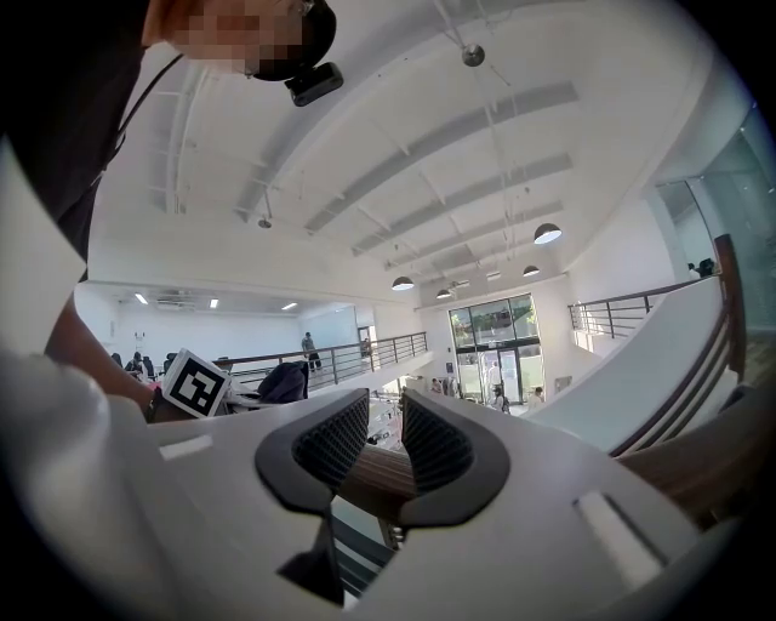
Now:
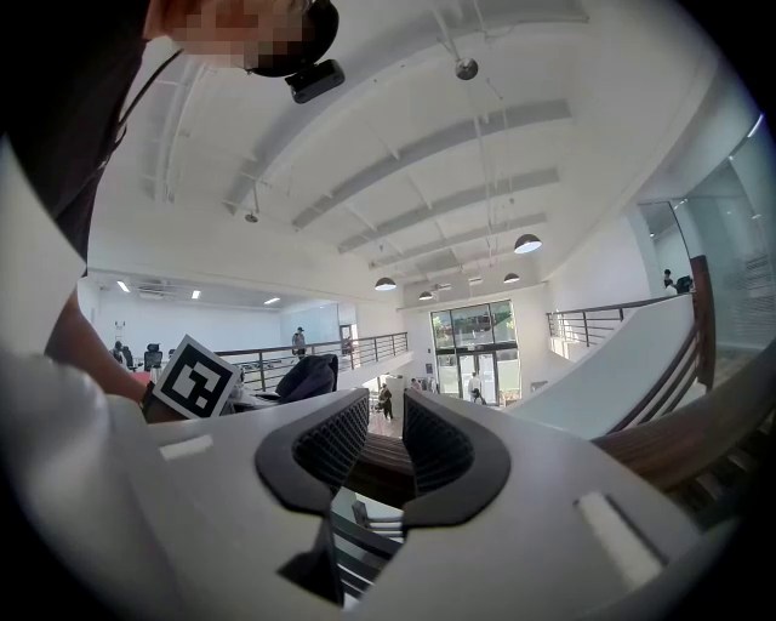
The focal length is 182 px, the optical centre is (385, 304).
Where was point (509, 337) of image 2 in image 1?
[530, 333]
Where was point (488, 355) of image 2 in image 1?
[509, 352]
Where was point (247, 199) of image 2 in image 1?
[260, 205]
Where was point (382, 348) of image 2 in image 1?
[401, 349]
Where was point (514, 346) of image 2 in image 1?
[536, 341]
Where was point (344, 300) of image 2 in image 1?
[361, 302]
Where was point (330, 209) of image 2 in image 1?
[343, 210]
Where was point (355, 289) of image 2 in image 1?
[372, 290]
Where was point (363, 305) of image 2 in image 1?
[380, 306]
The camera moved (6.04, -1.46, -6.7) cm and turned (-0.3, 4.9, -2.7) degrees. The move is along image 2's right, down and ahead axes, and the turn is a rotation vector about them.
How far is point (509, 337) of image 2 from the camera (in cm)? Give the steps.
In image 1: (530, 333)
Lens distortion: too large to triangulate
Depth by eye ≈ 596.3 cm
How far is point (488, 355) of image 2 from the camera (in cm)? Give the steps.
In image 1: (509, 352)
Lens distortion: too large to triangulate
Depth by eye ≈ 635.6 cm
